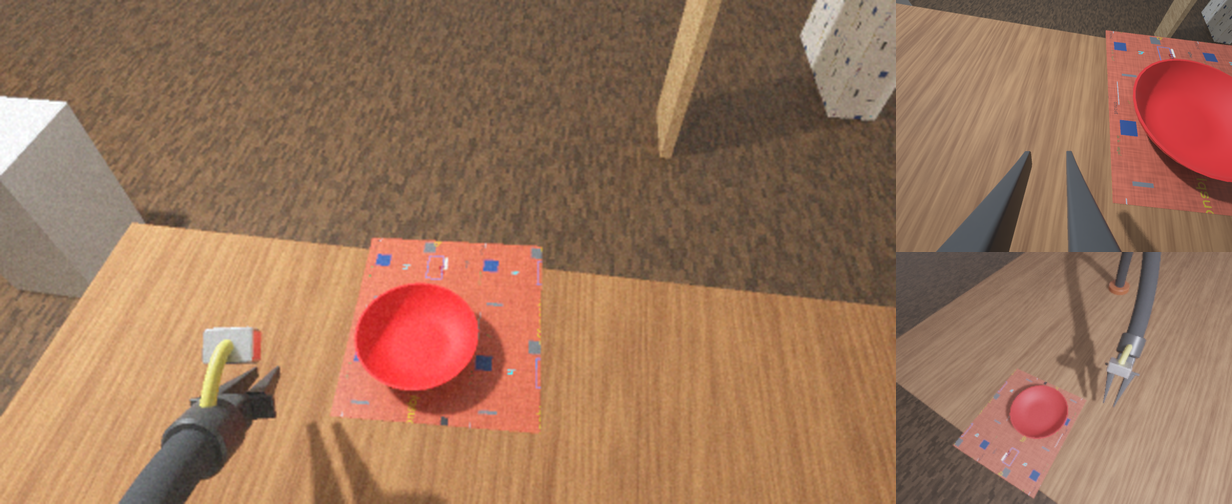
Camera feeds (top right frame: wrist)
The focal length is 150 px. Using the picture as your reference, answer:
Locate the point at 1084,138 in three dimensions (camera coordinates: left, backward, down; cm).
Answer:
(-2.5, -18.4, 1.5)

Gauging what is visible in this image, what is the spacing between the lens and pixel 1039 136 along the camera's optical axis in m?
0.18

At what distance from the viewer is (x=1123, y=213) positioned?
150 millimetres

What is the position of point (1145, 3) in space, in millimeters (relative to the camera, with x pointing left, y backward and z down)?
(-916, -1722, -1373)

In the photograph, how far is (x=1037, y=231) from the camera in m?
0.14

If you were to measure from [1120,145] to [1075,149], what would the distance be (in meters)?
0.05

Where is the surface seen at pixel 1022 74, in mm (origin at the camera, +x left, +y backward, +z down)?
(60, -224, -74)

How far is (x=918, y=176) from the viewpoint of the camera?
0.508ft

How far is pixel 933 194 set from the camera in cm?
14.8

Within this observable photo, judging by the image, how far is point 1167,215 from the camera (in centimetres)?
15.2

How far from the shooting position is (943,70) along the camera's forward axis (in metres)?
0.22

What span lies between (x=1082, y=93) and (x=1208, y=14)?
7.563 feet

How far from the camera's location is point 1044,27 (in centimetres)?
141.2

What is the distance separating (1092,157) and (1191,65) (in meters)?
0.19

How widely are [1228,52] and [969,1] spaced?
206.7 cm

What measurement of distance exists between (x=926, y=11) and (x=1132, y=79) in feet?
1.25

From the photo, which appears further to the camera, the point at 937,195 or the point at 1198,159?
the point at 1198,159

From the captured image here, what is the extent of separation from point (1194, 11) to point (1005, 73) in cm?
244.5

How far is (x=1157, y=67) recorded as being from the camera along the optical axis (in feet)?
0.67
